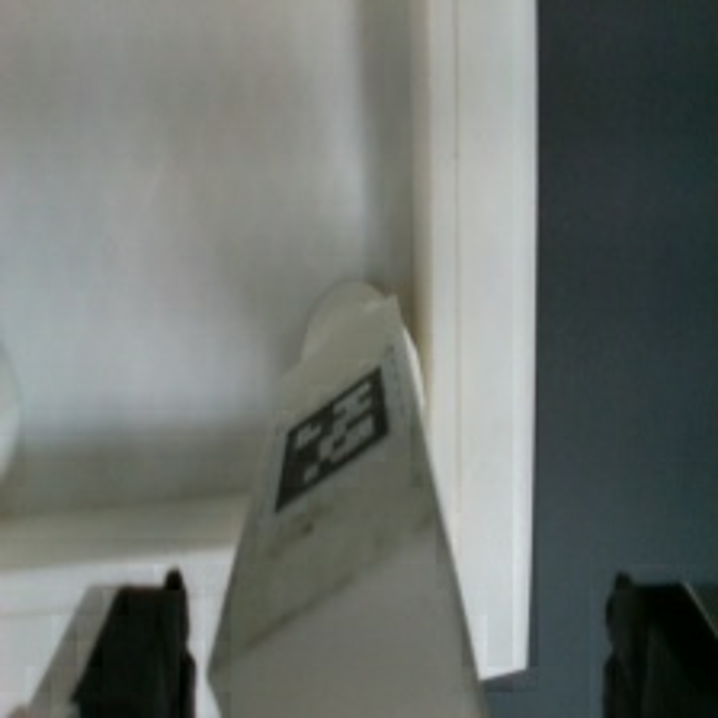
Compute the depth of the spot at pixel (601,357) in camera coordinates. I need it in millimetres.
roughly 167 mm
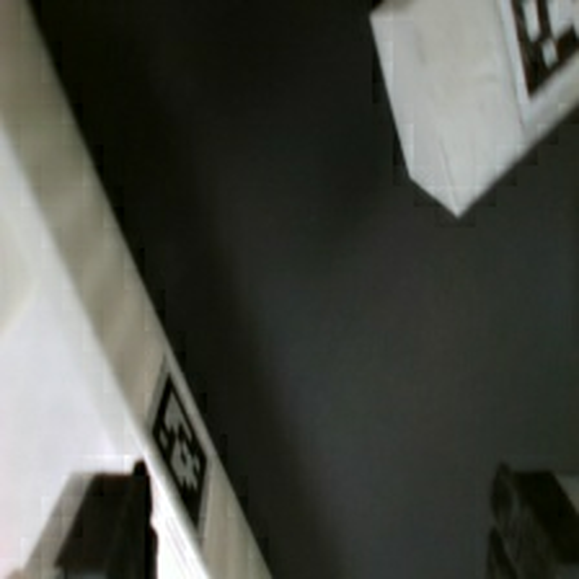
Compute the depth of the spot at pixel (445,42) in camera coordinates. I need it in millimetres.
roughly 90 mm
